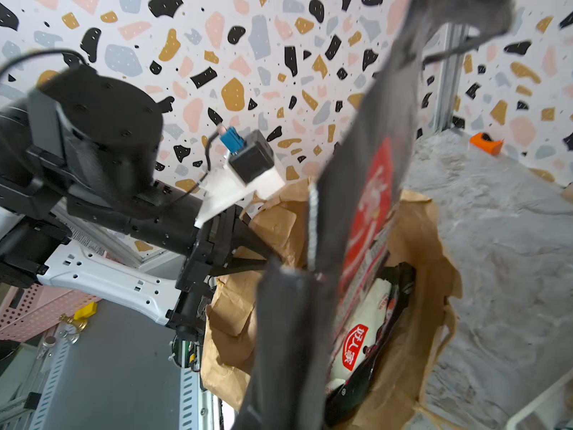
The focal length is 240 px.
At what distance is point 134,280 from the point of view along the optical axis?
0.387m

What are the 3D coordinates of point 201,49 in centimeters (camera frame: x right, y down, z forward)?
(-17.4, -31.3, 48.1)

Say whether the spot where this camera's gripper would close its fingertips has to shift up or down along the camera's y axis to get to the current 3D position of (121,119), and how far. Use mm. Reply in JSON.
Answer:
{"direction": "up", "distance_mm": 106}

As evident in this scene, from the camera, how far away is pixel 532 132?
530 millimetres

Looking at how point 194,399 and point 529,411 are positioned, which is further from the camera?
point 194,399

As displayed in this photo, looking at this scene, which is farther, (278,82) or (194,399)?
(278,82)

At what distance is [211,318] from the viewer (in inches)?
10.03

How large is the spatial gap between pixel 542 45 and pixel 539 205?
0.277 metres

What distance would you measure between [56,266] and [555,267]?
78.8 centimetres

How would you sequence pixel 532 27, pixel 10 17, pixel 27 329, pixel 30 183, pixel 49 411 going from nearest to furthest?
pixel 30 183 < pixel 10 17 < pixel 532 27 < pixel 49 411 < pixel 27 329

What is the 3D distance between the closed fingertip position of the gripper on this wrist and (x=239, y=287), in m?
0.181

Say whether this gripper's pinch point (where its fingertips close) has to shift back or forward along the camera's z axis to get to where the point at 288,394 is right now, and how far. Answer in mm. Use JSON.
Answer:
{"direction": "back", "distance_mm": 31}

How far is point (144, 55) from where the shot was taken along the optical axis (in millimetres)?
458

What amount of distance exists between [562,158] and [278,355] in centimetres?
72.1

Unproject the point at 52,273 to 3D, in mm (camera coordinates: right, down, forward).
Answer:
(-336, 78, 335)

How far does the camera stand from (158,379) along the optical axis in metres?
0.498

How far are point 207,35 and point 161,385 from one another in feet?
2.189

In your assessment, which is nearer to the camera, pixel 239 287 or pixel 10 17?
pixel 239 287

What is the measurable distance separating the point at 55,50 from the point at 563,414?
909mm

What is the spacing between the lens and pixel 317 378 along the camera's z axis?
63mm

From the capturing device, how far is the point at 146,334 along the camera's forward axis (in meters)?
0.575

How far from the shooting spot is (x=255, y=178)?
20.6 centimetres

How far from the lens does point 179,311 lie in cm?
40.4

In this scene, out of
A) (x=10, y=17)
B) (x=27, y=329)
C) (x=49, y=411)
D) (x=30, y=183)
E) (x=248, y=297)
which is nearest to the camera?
(x=30, y=183)

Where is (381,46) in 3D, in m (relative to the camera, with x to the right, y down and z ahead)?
(0.222, -0.368, 0.568)

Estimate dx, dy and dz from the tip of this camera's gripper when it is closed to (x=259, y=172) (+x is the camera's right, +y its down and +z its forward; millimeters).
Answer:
(-21, -84, 108)

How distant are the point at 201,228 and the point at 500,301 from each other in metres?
0.490
